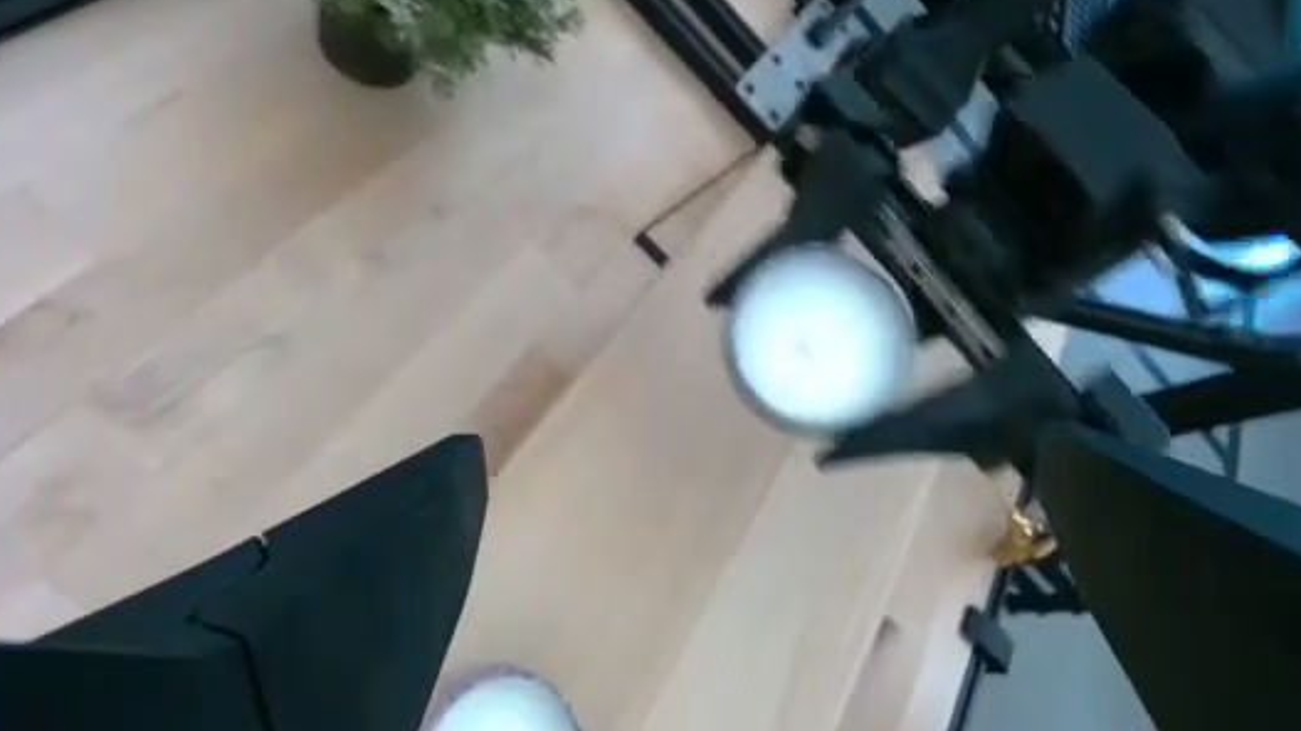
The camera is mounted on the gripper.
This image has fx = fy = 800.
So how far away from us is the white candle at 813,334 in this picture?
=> 25.5 cm
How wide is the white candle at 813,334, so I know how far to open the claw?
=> 6.0 cm
